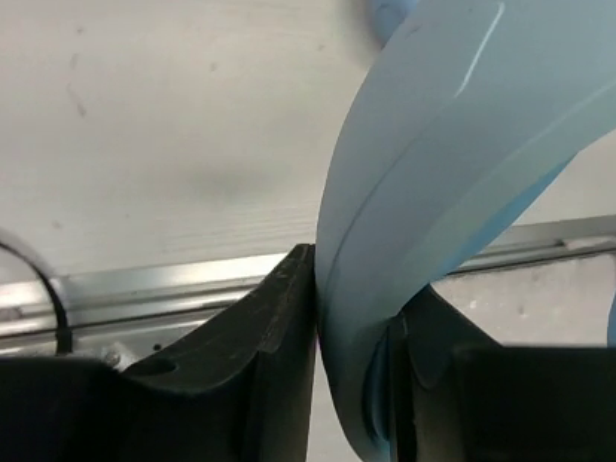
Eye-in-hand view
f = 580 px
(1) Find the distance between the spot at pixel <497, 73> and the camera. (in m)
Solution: 0.080
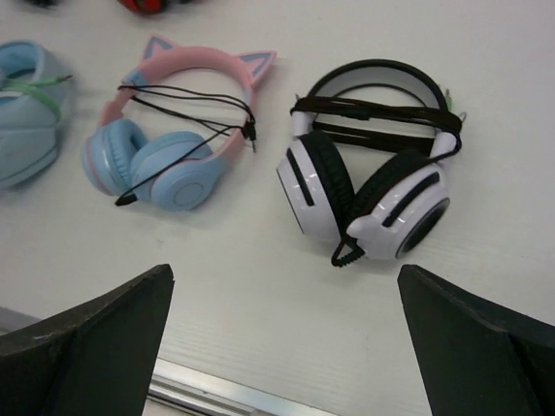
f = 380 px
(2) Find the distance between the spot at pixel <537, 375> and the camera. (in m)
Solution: 0.066
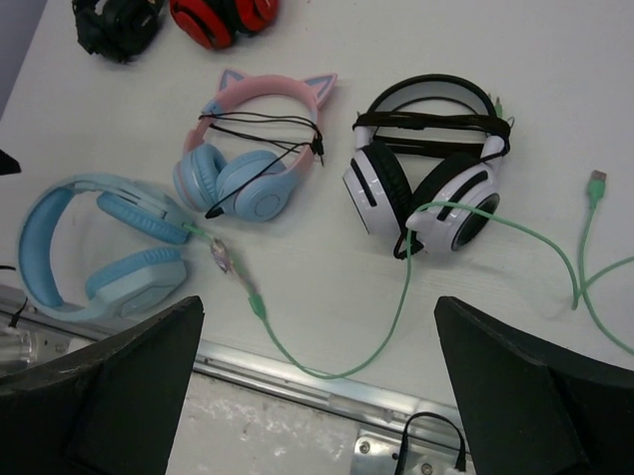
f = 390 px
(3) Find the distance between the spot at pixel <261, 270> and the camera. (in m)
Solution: 0.478
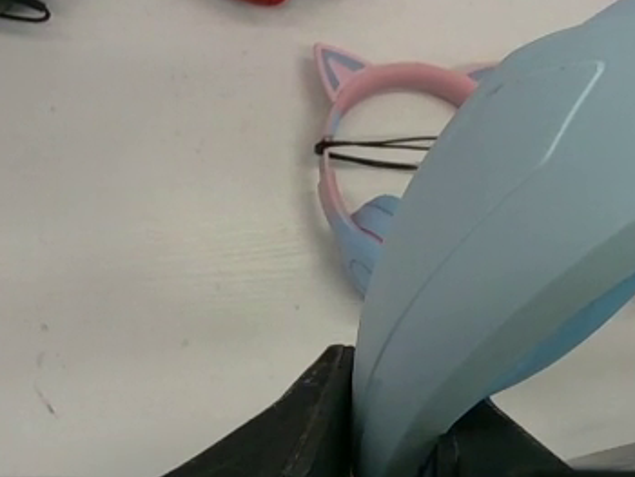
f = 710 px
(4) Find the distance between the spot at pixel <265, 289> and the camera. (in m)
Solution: 0.548
